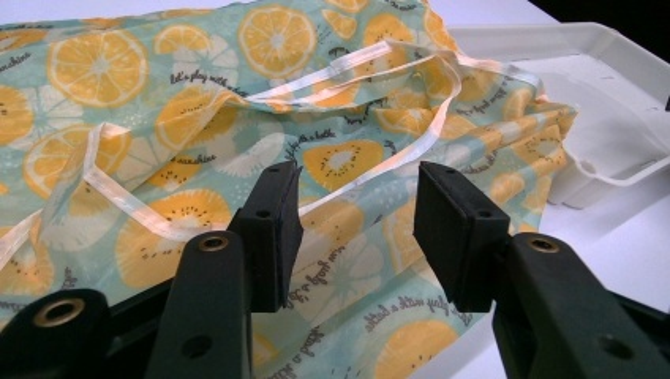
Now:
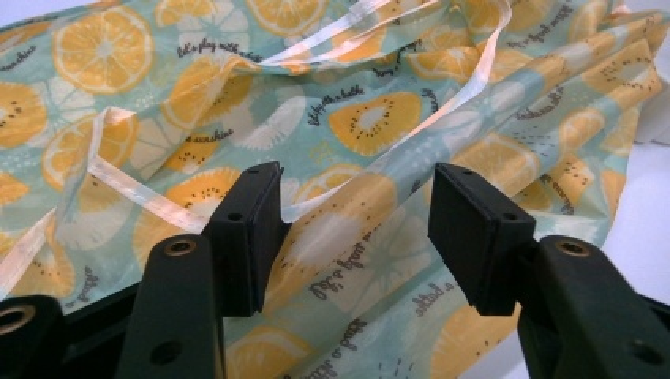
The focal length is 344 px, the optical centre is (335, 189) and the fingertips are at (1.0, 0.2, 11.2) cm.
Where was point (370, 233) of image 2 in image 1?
[336, 254]
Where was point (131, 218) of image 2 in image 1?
[117, 225]
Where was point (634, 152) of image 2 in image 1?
[547, 212]
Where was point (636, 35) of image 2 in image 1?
[551, 121]
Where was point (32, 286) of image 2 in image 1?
[8, 284]
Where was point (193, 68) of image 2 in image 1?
[183, 95]
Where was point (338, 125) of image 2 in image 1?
[311, 162]
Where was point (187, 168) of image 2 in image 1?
[168, 185]
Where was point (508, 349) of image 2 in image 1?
[441, 363]
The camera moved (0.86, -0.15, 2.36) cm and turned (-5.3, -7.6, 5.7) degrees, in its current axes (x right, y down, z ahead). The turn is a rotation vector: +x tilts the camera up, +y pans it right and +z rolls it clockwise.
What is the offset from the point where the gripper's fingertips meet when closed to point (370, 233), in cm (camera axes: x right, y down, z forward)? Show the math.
Same point in image 1: (336, 254)
Lens distortion: small
With the camera's turn undone = (336, 254) rotated by (5.3, 7.6, -5.7) degrees = (386, 219)
Parallax in x = 386 - 370 = 16 px
Pixels from centre = 386 - 335 = 51 px
Depth = (focal length · move right - pixels from centre · move ahead) / parallax = (344 · 0.86 - 51 · 2.36) / 16 = (295.84 - 120.36) / 16 = 175.48 / 16 = 11.0 cm
Right of the camera = (x - centre x) · depth / focal length = (370 - 335) · 11.0 / 344 = 1.1 cm
Down from the camera = (y - centre y) · depth / focal length = (233 - 189) · 11.0 / 344 = 1.4 cm
Offset = (right, down, depth) - fingertips = (1.1, 1.4, 11.0) - (1.0, 0.2, 11.2) = (0.1, 1.2, -0.2) cm
Would closing now pinch that exact spot? maybe
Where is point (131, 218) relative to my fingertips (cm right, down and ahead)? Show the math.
Same point in image 1: (117, 225)
Lens distortion: small
With the camera's turn undone = (117, 225) rotated by (5.3, 7.6, -5.7) degrees = (180, 209)
Parallax in x = 180 - 131 = 49 px
Pixels from centre = 180 - 335 = -155 px
Depth = (focal length · move right - pixels from centre · move ahead) / parallax = (344 · 0.86 - (-155) · 2.36) / 49 = (295.84 - (-365.8)) / 49 = 661.64 / 49 = 13.5 cm
Right of the camera = (x - centre x) · depth / focal length = (131 - 335) · 13.5 / 344 = -8.0 cm
Down from the camera = (y - centre y) · depth / focal length = (218 - 189) · 13.5 / 344 = 1.1 cm
Offset = (right, down, depth) - fingertips = (-8.0, 1.1, 13.5) - (1.0, 0.2, 11.2) = (-9.0, 0.9, 2.3) cm
Would closing now pinch that exact spot? no
